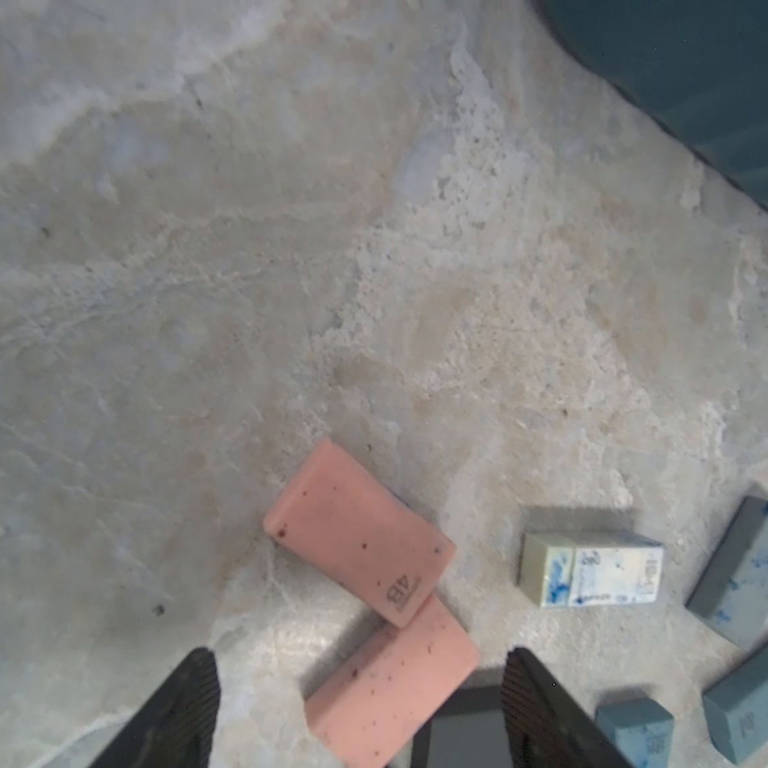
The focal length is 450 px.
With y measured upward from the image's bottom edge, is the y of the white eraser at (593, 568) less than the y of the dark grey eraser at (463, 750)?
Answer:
no
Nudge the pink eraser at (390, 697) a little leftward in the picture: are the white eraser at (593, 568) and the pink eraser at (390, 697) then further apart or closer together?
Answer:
further apart
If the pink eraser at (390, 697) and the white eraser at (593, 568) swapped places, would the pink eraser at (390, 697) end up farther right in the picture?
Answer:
yes
